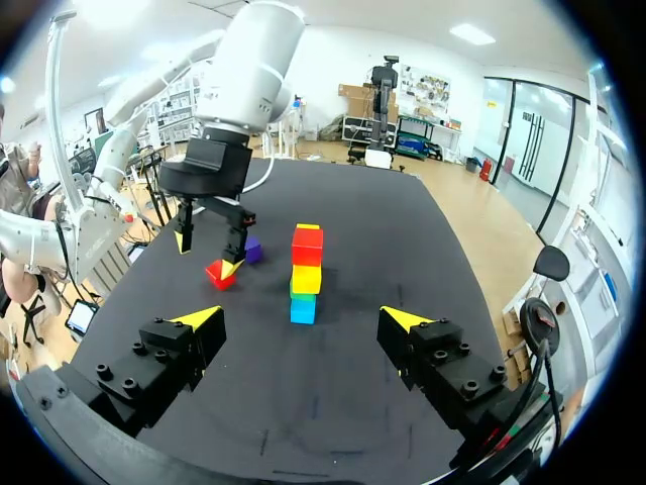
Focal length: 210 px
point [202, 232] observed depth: 1.3 ft
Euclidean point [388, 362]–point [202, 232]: 1.3 ft
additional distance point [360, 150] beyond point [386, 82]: 4.1 ft
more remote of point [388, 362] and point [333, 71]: point [333, 71]
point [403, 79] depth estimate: 9.4 ft
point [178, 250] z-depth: 1.2 ft
